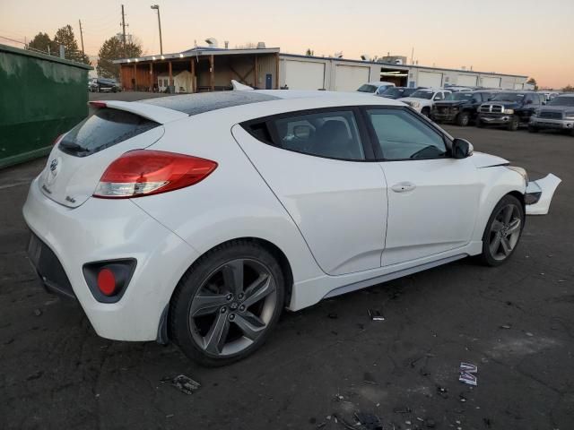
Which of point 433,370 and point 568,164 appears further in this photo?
point 568,164

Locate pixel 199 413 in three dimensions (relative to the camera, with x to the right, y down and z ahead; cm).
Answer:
(-45, 102, 247)

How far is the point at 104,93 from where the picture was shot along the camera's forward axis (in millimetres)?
43000

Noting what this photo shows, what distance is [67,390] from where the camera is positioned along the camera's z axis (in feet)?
8.54

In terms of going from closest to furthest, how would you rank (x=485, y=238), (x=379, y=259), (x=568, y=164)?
(x=379, y=259) → (x=485, y=238) → (x=568, y=164)

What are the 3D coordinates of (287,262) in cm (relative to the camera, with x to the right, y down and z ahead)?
(0, 30, 296)

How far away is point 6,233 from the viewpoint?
5105 mm

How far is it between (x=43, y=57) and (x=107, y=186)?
29.1ft

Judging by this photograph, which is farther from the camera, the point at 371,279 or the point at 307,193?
the point at 371,279

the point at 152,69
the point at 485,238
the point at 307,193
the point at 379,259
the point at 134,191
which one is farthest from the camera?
the point at 152,69

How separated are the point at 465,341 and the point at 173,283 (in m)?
2.00

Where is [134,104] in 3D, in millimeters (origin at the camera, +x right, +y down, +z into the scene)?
(-966, -704, 3039)

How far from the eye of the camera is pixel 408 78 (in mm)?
54188

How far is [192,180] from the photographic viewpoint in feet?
8.37

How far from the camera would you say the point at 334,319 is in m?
3.51

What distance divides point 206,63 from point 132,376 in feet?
152

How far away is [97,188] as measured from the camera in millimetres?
2539

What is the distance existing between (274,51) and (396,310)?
37.9m

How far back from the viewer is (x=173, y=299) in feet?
8.44

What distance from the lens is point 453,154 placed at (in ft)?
12.7

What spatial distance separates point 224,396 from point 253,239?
875mm

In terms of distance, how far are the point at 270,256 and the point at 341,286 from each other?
677 mm

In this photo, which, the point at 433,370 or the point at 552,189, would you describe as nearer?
the point at 433,370
